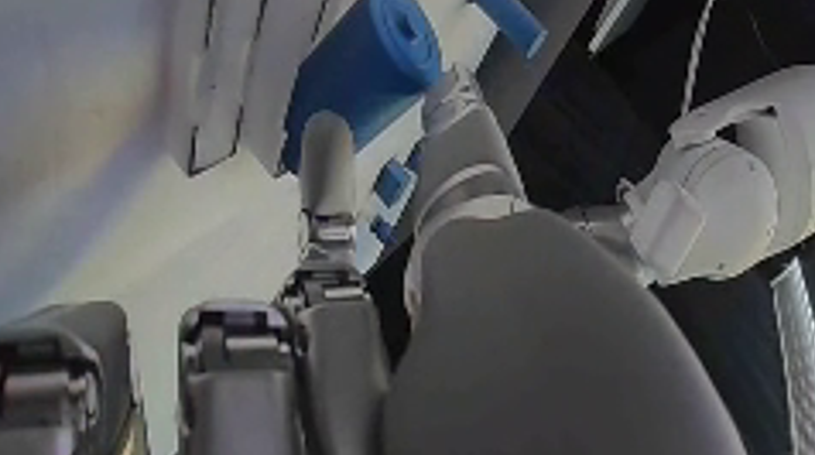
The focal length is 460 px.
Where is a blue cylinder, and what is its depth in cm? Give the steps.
Location: (381, 56)
Endpoints: (313, 49), (392, 120)
Apparent span = sqrt((392 - 313)**2 + (120 - 49)**2) = 106 px
Physical span ~ 3.0 cm
Depth = focal length * physical span / apparent span = 460 * 3.0 / 106 = 13.0 cm
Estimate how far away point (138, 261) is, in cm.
15.1
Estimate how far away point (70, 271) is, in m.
0.12
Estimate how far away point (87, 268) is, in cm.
12.8
